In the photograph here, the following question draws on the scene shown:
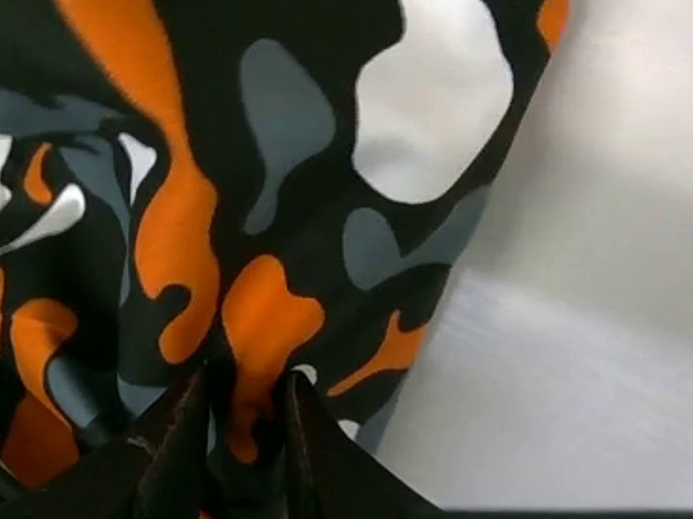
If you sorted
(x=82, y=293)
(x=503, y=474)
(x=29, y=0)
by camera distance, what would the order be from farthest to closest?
(x=503, y=474), (x=82, y=293), (x=29, y=0)

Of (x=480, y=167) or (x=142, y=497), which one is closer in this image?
(x=142, y=497)

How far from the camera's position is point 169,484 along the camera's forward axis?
0.103 meters

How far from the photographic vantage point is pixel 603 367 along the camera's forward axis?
0.173 metres

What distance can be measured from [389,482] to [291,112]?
0.061 metres

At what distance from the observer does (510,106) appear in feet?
0.440

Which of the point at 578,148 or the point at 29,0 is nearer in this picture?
the point at 29,0

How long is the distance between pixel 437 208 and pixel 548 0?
0.129 ft

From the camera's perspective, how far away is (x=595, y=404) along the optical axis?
17.7cm

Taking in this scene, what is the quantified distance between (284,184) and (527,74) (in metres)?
0.047

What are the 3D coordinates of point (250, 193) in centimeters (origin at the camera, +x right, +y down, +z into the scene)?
(-1.6, -1.1, 12.2)

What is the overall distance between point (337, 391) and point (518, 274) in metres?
0.054

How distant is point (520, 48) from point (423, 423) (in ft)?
0.328

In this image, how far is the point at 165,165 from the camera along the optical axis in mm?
118

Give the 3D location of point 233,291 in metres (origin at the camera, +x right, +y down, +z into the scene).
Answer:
(-0.020, 0.006, 0.128)

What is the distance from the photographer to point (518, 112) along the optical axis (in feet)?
0.447

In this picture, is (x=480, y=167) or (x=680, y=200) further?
(x=680, y=200)

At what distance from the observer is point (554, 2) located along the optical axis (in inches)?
5.18

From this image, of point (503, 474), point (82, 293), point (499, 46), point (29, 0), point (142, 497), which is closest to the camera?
point (142, 497)

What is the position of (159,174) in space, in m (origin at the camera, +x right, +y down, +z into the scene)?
(-0.031, -0.014, 0.119)

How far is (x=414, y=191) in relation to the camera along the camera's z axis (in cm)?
13.4

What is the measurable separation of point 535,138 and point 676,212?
0.032 metres

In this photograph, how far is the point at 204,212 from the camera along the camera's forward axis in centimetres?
12.1
